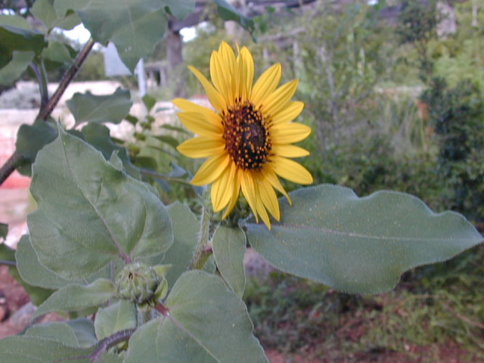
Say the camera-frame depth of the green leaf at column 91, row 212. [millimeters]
The green leaf at column 91, row 212 is at a depth of 314mm.
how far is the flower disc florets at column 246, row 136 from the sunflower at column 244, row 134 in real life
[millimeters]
A string stretched from the sunflower at column 244, row 134 to the flower disc florets at column 246, row 136 would measure 4mm.
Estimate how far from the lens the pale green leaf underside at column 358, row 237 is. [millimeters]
The camera's distance to the pale green leaf underside at column 358, row 237 comes out to 316mm.
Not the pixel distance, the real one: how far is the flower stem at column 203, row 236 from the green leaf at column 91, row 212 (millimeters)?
The green leaf at column 91, row 212 lies at a distance from the flower stem at column 203, row 236 of about 54mm.
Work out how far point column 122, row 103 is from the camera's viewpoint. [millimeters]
From where the picture was taken, point column 122, row 103 is about 456mm away.
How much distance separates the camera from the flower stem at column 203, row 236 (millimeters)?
The estimated depth of the flower stem at column 203, row 236 from the camera is 333mm.
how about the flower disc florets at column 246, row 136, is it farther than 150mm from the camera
yes
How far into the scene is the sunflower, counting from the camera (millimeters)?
The distance from the camera to the sunflower is 346mm.
